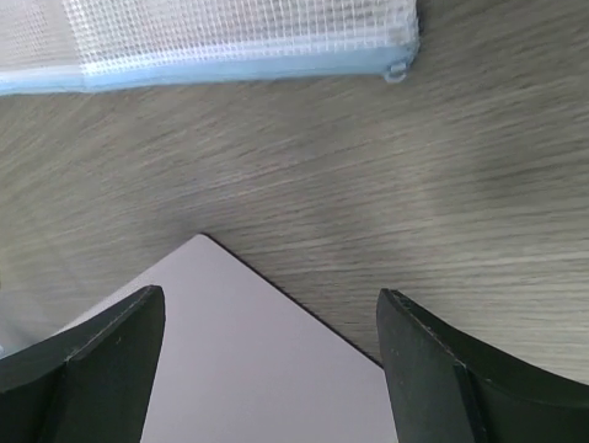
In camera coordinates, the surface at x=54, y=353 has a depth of 3.4 inches.
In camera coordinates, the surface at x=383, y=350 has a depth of 5.5 inches.
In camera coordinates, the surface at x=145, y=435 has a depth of 7.0 inches.
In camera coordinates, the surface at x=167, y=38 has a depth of 7.9 inches.
